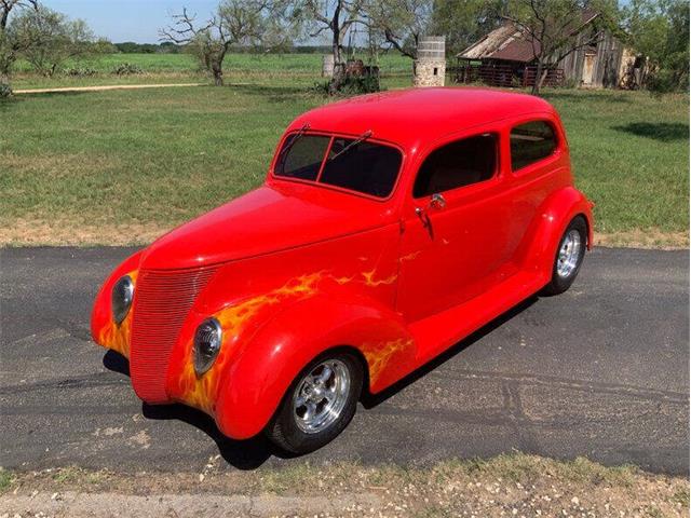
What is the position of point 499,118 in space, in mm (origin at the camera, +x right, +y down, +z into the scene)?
(1258, -1153, 4500)

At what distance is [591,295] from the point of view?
220 inches

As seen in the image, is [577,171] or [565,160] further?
[577,171]

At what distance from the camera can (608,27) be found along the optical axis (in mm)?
30125

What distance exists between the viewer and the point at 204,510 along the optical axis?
2.95m

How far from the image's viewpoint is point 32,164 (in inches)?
448

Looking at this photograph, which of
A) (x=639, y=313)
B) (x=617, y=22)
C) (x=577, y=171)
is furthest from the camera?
(x=617, y=22)

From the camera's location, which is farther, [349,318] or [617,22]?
[617,22]

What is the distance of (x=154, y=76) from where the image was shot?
48250 mm

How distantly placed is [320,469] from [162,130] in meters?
14.9

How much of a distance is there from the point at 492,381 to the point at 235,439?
6.44 feet

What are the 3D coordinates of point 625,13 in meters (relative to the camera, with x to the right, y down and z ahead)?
(14.27, -12.51, 28.02)

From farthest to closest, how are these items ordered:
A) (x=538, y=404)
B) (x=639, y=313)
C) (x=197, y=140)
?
(x=197, y=140)
(x=639, y=313)
(x=538, y=404)

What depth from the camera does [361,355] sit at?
11.1 ft

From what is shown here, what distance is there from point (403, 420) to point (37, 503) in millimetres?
2191

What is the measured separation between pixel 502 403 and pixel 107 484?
8.46ft

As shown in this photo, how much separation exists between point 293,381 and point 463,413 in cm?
136

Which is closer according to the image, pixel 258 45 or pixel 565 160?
pixel 565 160

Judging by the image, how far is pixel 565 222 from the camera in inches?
199

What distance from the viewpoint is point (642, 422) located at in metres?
3.65

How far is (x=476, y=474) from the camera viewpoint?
3.21m

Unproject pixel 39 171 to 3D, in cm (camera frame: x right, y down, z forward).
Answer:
(-603, -173, 1084)

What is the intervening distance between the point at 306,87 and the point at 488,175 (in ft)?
102
